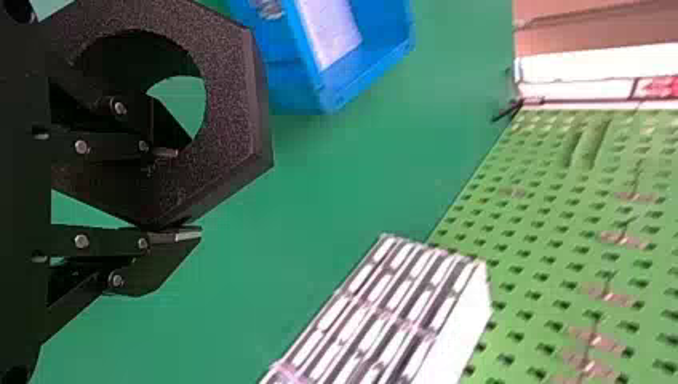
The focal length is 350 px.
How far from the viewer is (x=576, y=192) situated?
2.788 ft

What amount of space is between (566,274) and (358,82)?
57.7 cm

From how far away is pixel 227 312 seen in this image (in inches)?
19.56

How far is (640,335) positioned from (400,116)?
0.56 m

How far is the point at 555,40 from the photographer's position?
87.29 inches

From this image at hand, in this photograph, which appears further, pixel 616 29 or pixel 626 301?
pixel 616 29

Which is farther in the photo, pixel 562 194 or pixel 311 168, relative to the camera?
pixel 562 194

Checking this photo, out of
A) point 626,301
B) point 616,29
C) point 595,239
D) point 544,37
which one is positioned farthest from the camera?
point 544,37

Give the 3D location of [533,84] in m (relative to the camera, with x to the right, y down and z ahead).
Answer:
(0.906, -0.523, 1.611)

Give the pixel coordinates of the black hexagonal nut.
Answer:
(231, 104)

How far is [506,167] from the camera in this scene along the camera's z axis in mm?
1015

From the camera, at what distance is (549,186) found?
2.949 feet

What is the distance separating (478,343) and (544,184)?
0.49m

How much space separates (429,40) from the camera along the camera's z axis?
0.75m

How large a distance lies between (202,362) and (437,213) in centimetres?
65.1

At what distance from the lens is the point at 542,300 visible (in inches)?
26.20

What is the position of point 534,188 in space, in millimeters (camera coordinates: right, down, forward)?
(514, -19, 909)

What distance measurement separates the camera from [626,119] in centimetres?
100.2
